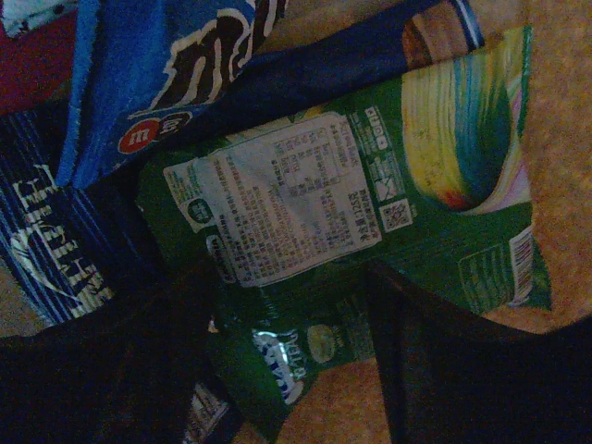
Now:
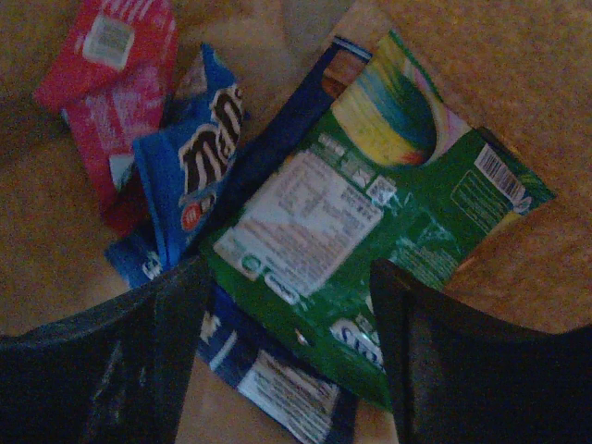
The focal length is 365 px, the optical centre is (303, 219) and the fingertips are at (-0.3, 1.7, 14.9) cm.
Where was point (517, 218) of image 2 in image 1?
[503, 308]
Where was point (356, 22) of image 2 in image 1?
out of view
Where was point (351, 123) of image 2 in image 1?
[416, 116]
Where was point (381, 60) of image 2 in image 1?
[496, 56]
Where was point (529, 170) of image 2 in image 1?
[546, 270]
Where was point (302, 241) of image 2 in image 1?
[274, 222]
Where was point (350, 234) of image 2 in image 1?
[331, 244]
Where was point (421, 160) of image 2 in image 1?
[460, 207]
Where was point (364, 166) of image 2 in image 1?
[397, 179]
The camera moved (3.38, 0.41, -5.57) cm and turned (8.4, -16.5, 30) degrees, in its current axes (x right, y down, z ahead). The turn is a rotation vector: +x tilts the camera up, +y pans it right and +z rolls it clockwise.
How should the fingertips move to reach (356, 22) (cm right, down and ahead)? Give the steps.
Same point in image 1: out of view, so can't triangulate
Estimated depth: about 20.0 cm
Right of the camera = (x - centre x) * depth / focal length = (356 - 303) * 20.0 / 365 = 2.9 cm
Down from the camera = (y - centre y) * depth / focal length = (22 - 219) * 20.0 / 365 = -10.8 cm
From the fingertips = (right, down, depth) - fingertips = (2.9, -10.8, 20.0) - (-0.3, 1.7, 14.9) = (3.2, -12.5, 5.1) cm
Between the fingers? no
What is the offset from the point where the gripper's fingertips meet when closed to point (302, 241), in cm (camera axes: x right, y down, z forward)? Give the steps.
Same point in image 1: (274, 222)
Lens distortion: small
With the camera's turn undone = (274, 222) rotated by (-8.4, 16.5, -30) degrees = (396, 261)
Disparity in x = 396 - 302 = 94 px
Pixels from centre = 396 - 303 = 93 px
Depth = (focal length * move right - pixels from centre * move ahead) / disparity = (365 * 3.38 - 93 * (-5.57)) / 94 = (1233.7 - (-518.01)) / 94 = 1751.71 / 94 = 18.6 cm
Right of the camera = (x - centre x) * depth / focal length = (302 - 303) * 18.6 / 365 = -0.1 cm
Down from the camera = (y - centre y) * depth / focal length = (241 - 219) * 18.6 / 365 = 1.1 cm
From the fingertips = (right, down, depth) - fingertips = (-0.1, 1.1, 18.6) - (-0.3, 1.7, 14.9) = (0.2, -0.6, 3.7) cm
Between the fingers? no
